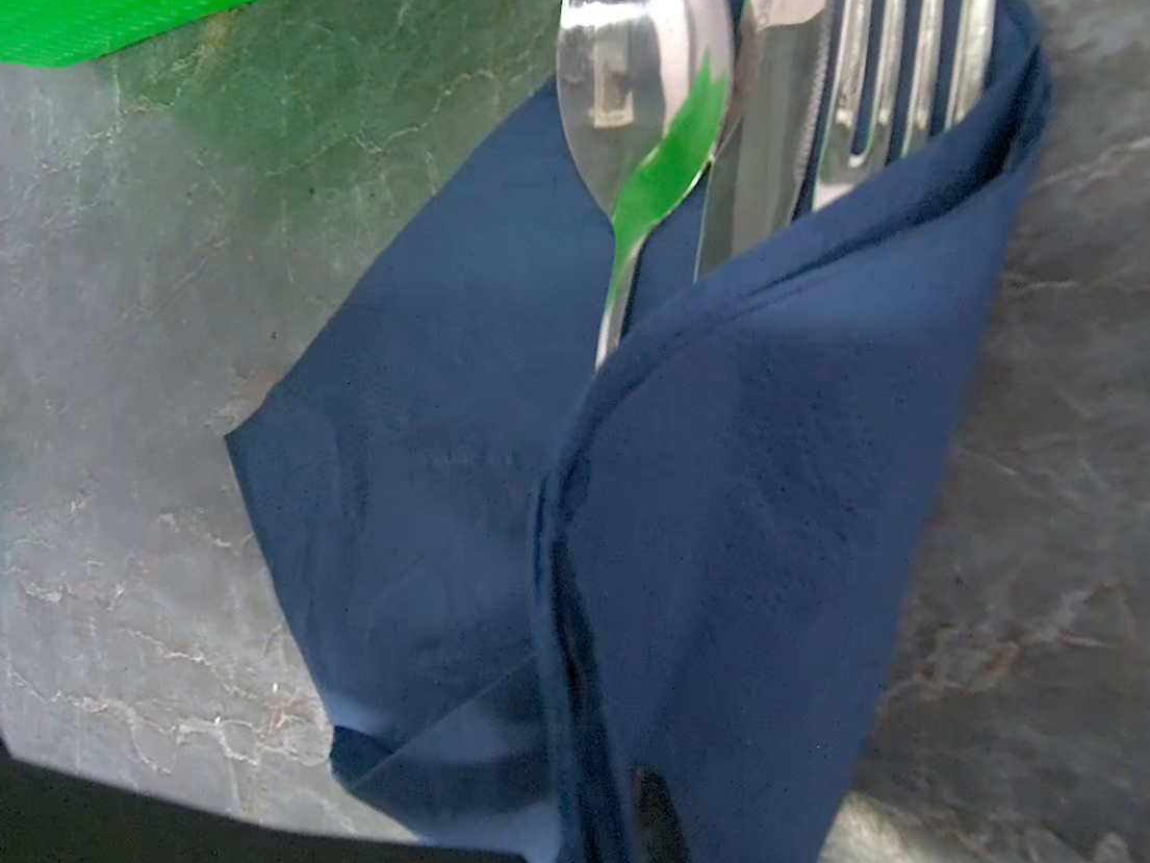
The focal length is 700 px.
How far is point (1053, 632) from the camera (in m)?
0.099
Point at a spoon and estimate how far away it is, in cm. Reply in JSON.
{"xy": [645, 20], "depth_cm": 11.3}
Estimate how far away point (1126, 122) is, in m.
0.095
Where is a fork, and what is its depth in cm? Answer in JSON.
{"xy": [978, 3], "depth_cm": 10.2}
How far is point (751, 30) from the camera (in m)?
0.117
